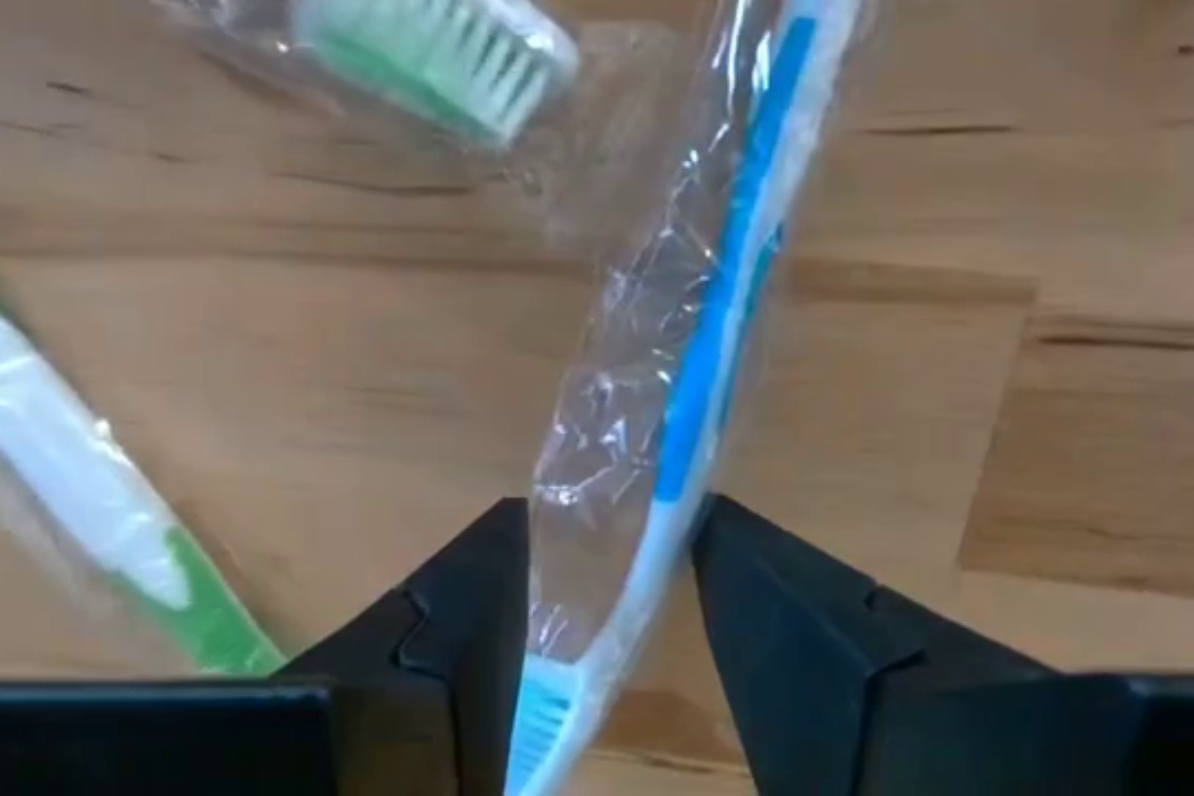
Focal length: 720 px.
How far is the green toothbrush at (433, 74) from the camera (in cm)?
9.4
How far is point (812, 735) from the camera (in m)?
0.069
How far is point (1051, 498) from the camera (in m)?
0.101
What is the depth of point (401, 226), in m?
0.101
